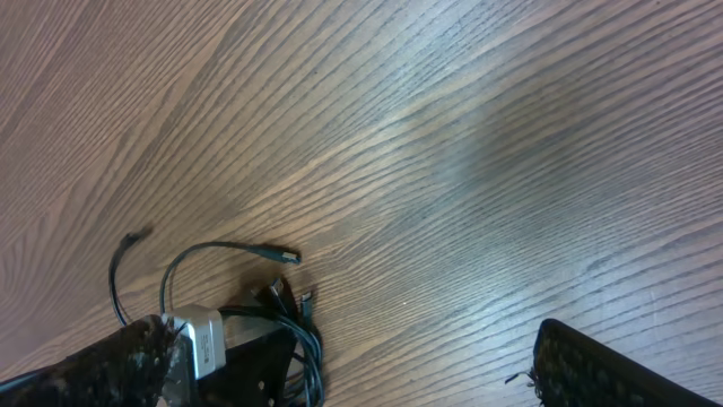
Say how far the point at (x=485, y=88) is from the point at (x=507, y=121). I need it in cm.
2.6 cm
I'd like to know the distance between the point at (x=191, y=178) and the point at (x=633, y=219). I need it in cm.
35.0 cm
What depth does the camera see the point at (x=308, y=248) at, in cm?
32.3 cm
What depth would a depth sensor at the camera report for the point at (x=485, y=88), in cm?
24.1 cm
